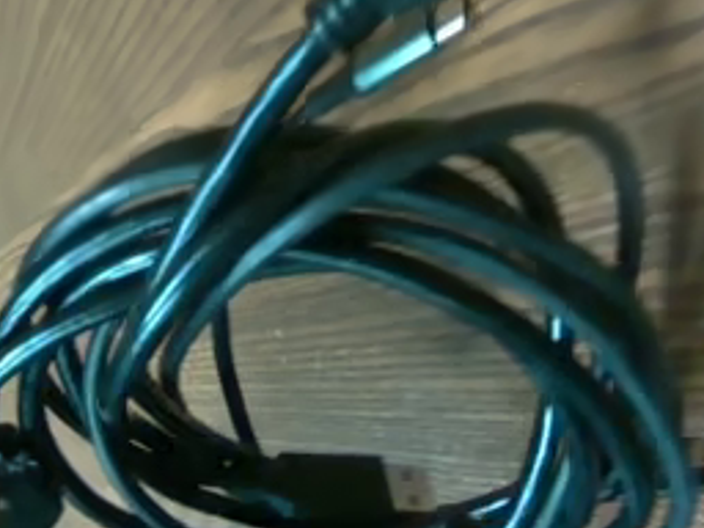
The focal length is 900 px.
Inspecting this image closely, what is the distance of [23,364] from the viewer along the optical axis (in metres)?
0.136

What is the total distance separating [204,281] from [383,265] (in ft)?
0.084

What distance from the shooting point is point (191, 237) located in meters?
0.119

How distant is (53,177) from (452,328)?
0.243 m

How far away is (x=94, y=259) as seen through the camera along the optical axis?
0.429 ft

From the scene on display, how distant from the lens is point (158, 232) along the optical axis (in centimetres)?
12.7

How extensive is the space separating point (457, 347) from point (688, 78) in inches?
3.79

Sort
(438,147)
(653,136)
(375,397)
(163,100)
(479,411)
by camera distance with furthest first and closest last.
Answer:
(163,100), (375,397), (479,411), (653,136), (438,147)

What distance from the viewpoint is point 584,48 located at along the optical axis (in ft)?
0.566

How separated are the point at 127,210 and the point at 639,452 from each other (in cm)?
8.8

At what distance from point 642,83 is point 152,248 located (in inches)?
3.73

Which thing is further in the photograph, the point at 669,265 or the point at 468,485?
the point at 468,485

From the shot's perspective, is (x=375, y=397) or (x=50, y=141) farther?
(x=50, y=141)

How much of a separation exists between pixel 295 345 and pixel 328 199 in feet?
0.600

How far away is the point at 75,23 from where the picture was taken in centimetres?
32.6

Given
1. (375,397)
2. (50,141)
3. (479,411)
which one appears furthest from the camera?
(50,141)

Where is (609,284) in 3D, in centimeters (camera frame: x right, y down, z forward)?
(3.6, 0.3, 13.6)

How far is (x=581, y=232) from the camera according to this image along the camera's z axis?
19.1 centimetres

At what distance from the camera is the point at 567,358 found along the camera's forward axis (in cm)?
14.1

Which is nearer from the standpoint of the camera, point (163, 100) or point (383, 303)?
point (383, 303)

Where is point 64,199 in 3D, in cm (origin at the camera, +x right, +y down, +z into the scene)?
(-13.5, -3.0, 40.5)

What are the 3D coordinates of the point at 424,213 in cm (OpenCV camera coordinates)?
(0.9, -0.7, 12.5)

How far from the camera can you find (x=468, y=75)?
19.5cm
